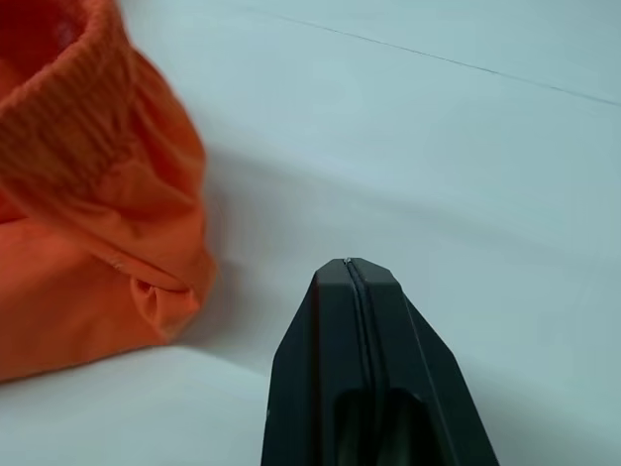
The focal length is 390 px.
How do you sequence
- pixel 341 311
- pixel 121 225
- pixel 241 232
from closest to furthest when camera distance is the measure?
pixel 341 311
pixel 121 225
pixel 241 232

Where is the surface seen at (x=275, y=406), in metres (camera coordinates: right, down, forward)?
(-0.005, 0.027, 0.060)

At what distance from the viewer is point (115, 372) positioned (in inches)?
5.27

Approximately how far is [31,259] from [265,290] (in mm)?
81

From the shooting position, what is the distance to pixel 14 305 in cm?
12.5

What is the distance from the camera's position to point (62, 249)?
12.7cm

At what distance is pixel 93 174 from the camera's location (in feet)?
0.387

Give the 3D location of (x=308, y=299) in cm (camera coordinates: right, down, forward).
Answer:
(0.0, 1.3, 7.7)

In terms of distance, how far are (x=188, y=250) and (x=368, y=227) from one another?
0.082m

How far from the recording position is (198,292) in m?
0.128

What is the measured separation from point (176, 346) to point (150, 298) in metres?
0.023

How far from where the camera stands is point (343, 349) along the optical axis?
63 millimetres

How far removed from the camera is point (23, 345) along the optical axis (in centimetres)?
12.6

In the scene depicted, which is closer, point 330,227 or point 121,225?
point 121,225

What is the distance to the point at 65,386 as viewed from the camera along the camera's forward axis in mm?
133

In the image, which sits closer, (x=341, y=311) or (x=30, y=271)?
(x=341, y=311)

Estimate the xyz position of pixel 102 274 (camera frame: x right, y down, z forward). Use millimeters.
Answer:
(-68, 13, 126)

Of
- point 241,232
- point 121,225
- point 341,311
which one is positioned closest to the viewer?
point 341,311

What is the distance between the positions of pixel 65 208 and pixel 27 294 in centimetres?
3.7

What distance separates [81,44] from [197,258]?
0.219 ft

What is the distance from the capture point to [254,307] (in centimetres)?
14.9

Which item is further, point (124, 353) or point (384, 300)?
point (124, 353)
